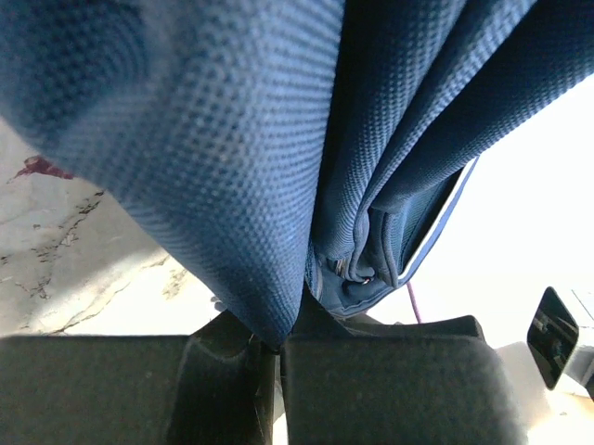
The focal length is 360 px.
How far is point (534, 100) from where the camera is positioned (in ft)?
0.212

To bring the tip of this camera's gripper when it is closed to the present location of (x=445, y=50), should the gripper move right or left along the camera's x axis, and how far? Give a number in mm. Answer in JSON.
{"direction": "right", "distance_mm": 30}

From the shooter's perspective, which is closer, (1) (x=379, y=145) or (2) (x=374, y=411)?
(2) (x=374, y=411)

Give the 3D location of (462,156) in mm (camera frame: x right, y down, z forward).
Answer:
(37, -16, 82)

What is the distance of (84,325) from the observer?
0.134 meters

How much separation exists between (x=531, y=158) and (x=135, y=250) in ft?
2.033

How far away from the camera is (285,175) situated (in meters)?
0.061

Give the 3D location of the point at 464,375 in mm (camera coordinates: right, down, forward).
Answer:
(14, 13, 32)

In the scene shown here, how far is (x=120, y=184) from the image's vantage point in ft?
0.183

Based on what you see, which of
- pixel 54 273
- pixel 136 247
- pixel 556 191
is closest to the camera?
pixel 54 273

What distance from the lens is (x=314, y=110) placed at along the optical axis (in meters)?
0.059

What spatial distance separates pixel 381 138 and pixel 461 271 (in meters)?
0.691

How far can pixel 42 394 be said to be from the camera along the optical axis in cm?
3.1

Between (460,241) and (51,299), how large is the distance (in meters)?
0.673

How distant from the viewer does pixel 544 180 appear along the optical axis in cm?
57.2

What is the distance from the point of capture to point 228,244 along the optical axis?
0.065m

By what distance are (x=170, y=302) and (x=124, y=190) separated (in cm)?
12.8

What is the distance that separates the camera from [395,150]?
0.080 m

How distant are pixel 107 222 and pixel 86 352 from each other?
0.337 feet

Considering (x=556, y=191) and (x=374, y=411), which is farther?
(x=556, y=191)

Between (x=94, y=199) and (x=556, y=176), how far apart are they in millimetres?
648

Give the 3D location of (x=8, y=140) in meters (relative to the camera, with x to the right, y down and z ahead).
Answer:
(-0.073, -0.022, 0.090)

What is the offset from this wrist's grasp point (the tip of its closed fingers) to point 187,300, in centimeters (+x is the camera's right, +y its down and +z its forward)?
(-5.1, 1.9, 3.5)

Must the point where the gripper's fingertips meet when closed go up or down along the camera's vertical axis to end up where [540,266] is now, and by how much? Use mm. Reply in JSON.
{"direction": "down", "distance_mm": 49}

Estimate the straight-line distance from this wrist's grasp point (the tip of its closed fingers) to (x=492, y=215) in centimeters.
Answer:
58.9

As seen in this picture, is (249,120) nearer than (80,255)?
Yes

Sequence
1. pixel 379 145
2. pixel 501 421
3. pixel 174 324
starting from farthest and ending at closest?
1. pixel 174 324
2. pixel 379 145
3. pixel 501 421
